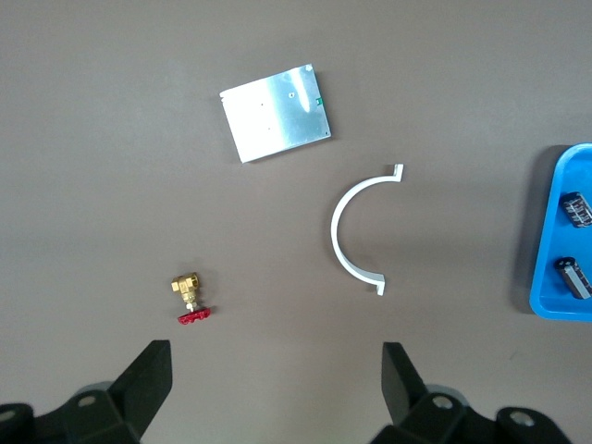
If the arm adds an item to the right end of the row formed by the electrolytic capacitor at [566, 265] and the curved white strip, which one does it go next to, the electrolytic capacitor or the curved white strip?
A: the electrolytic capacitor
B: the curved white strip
A
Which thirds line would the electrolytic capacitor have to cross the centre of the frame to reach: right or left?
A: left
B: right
A
